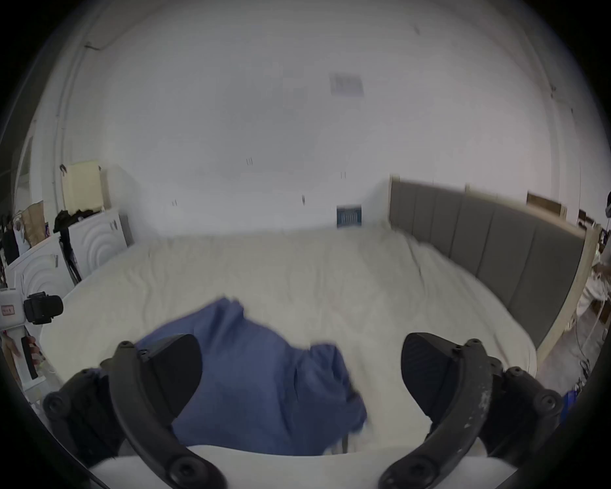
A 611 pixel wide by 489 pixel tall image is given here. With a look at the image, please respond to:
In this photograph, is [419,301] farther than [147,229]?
No

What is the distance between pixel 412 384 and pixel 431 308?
49.6 centimetres

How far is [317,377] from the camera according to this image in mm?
282

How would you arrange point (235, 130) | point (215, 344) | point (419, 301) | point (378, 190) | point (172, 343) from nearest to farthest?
1. point (172, 343)
2. point (215, 344)
3. point (419, 301)
4. point (235, 130)
5. point (378, 190)

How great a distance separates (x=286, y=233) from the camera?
1.15 m

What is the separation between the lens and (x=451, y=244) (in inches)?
22.69

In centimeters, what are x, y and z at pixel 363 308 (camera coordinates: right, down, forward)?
(16.1, 17.6, 47.9)

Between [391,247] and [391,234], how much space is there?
0.21 metres

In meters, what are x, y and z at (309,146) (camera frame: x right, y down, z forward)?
(0.025, -0.632, 1.097)

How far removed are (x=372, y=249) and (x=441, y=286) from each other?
1.233ft

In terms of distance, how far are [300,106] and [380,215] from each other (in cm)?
93.2

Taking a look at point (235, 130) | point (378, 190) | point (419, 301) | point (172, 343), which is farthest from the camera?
point (378, 190)

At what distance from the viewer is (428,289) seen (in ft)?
1.65

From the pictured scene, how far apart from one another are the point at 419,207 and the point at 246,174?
105.5cm

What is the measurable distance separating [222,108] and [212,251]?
0.96 m

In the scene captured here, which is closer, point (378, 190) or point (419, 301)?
point (419, 301)

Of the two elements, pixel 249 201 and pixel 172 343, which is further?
pixel 249 201

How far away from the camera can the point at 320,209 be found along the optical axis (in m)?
1.25

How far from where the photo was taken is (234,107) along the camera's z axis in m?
0.96

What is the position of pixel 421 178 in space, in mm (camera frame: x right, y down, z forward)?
(879, -500, 1182)

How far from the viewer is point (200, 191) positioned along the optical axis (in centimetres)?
115.9

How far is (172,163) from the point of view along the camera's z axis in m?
1.06

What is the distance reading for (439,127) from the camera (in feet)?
3.37
